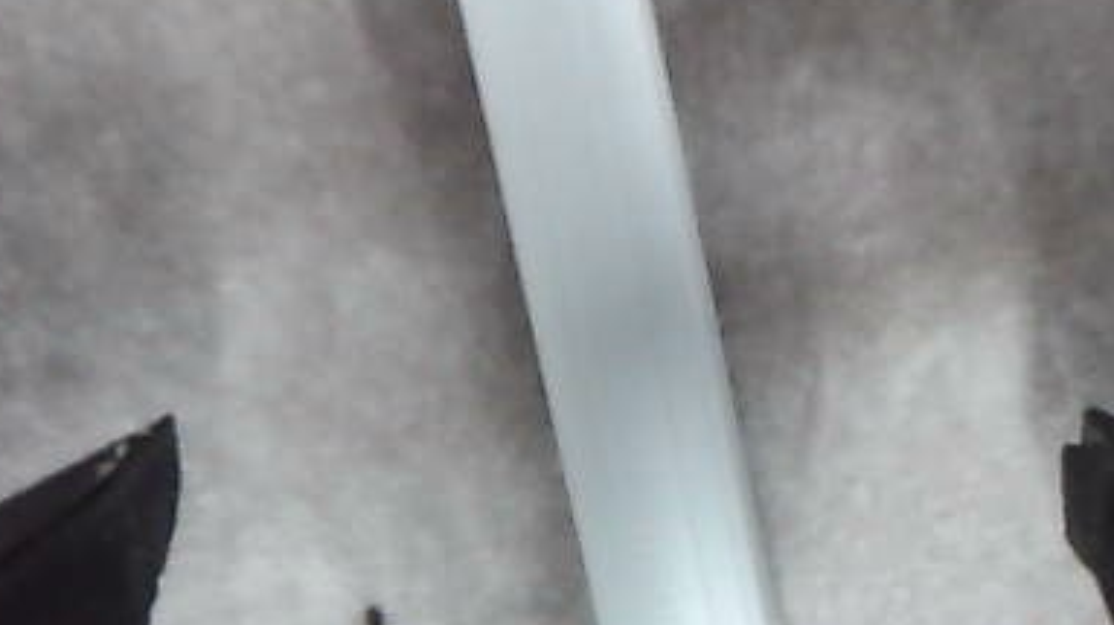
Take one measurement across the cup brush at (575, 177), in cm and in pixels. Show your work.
Physical size ≈ 1.9 cm
Edge pixels: (501, 194), (683, 154)
Size in the image = √((683 − 501)² + (194 − 154)²) = 186 px
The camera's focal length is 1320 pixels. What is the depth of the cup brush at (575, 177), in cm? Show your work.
Depth = focal length × physical size / size in the image = 1320 × 1.9 / 186 = 13.5 cm
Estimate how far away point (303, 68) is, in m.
0.148
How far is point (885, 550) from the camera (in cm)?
14.8
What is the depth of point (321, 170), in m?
0.148
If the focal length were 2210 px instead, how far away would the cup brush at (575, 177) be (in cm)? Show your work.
Depth = focal length × physical size / size in the image = 2210 × 1.9 / 186 = 22.6 cm
